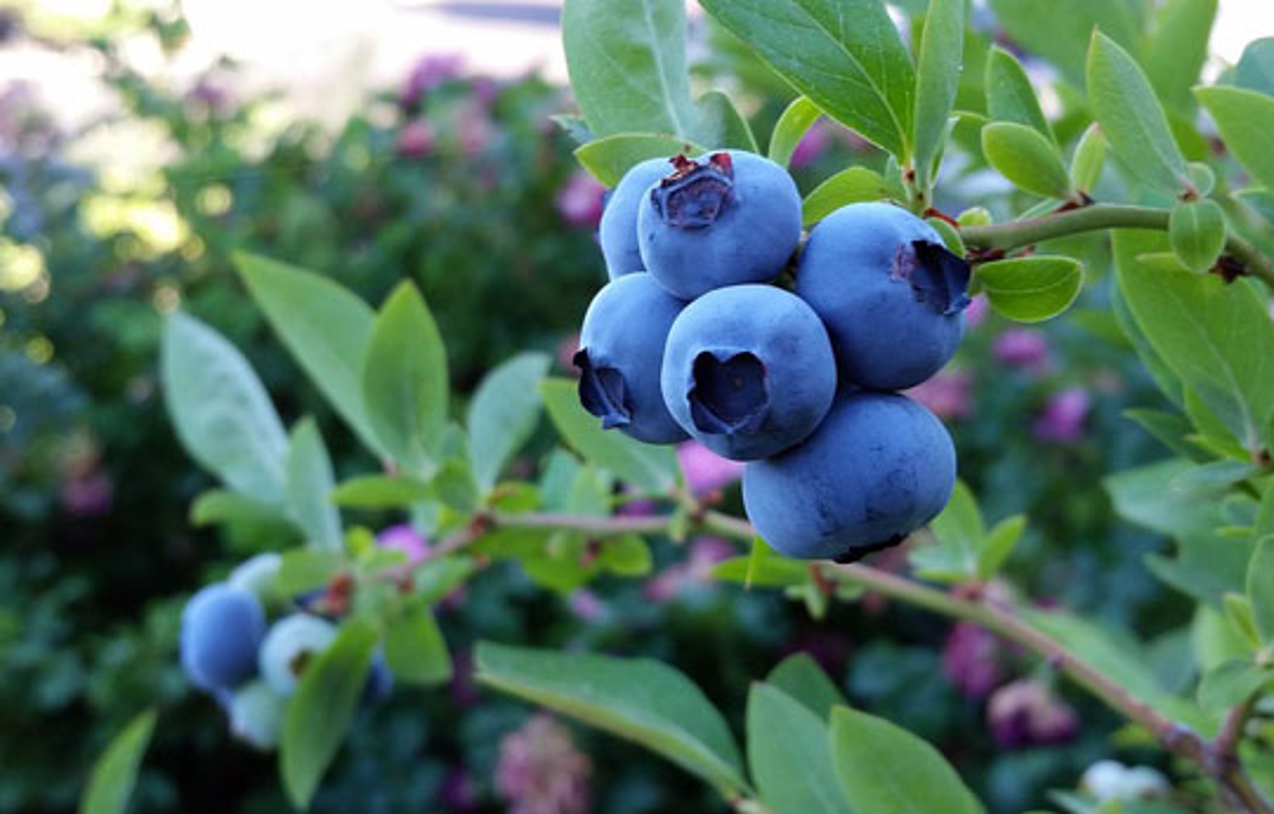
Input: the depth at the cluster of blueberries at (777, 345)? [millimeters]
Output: Estimated at 147 millimeters.
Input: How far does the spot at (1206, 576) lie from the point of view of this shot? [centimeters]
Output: The spot at (1206, 576) sits about 24 centimeters away.
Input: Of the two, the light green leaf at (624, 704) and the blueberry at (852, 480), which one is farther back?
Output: The light green leaf is deeper.
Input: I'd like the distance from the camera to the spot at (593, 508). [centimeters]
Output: 25 centimeters or so.
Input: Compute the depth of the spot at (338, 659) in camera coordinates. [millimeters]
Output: Roughly 255 millimeters from the viewpoint.
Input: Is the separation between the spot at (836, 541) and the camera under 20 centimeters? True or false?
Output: true
